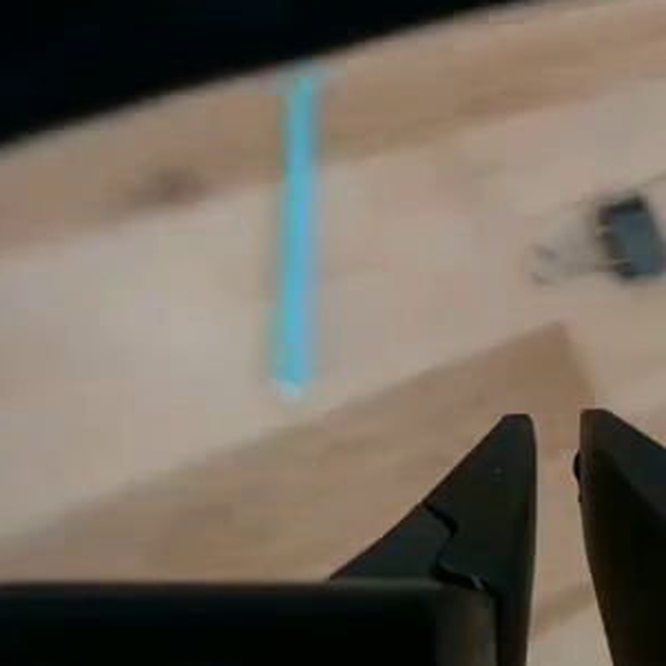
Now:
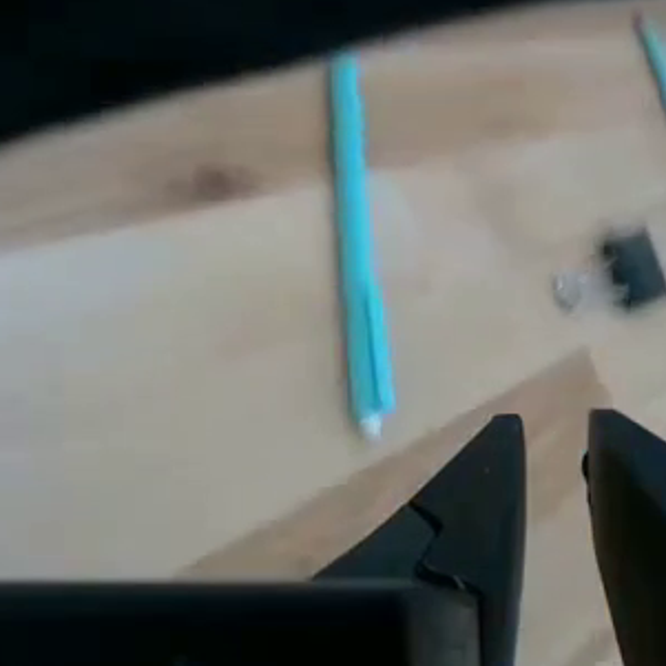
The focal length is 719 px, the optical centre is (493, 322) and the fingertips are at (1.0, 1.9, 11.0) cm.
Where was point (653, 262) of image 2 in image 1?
[653, 232]
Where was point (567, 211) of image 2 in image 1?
[559, 182]
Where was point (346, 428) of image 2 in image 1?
[261, 396]
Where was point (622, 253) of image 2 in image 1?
[616, 220]
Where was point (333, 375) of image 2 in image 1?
[255, 350]
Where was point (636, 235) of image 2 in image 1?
[627, 206]
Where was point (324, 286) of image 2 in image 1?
[258, 273]
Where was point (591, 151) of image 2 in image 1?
[601, 117]
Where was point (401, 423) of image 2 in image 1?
[327, 391]
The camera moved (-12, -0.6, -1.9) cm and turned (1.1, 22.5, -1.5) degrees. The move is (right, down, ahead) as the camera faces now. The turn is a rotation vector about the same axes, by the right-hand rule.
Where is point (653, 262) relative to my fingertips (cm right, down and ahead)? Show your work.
Match in image 1: (653, 232)
Lens distortion: small
Corrected for the turn = (653, 232) rotated by (-1.1, -22.5, 1.5) degrees = (369, 247)
Parallax in x = 369 - 653 = -284 px
Pixels from centre = 369 - 493 = -124 px
Depth = (focal length * move right - pixels from centre * move ahead) / parallax = (719 * (-12) - (-124) * (-1.9)) / (-284) = (-8628 - 235.6) / (-284) = -8863.6 / (-284) = 31.2 cm
Right of the camera = (x - centre x) * depth / focal length = (653 - 493) * 31.2 / 719 = 6.9 cm
Down from the camera = (y - centre y) * depth / focal length = (262 - 322) * 31.2 / 719 = -2.6 cm
Offset = (right, down, depth) - fingertips = (6.9, -2.6, 31.2) - (1.0, 1.9, 11.0) = (5.9, -4.5, 20.2) cm
Is that point where the fingertips would close? no
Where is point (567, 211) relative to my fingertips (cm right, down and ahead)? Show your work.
Match in image 1: (559, 182)
Lens distortion: small
Corrected for the turn = (559, 182) rotated by (-1.1, -22.5, 1.5) degrees = (274, 189)
Parallax in x = 274 - 567 = -293 px
Pixels from centre = 274 - 493 = -219 px
Depth = (focal length * move right - pixels from centre * move ahead) / parallax = (719 * (-12) - (-219) * (-1.9)) / (-293) = (-8628 - 416.1) / (-293) = -9044.1 / (-293) = 30.9 cm
Right of the camera = (x - centre x) * depth / focal length = (567 - 493) * 30.9 / 719 = 3.2 cm
Down from the camera = (y - centre y) * depth / focal length = (211 - 322) * 30.9 / 719 = -4.8 cm
Offset = (right, down, depth) - fingertips = (3.2, -4.8, 30.9) - (1.0, 1.9, 11.0) = (2.2, -6.7, 19.9) cm
Is that point where the fingertips would close? no
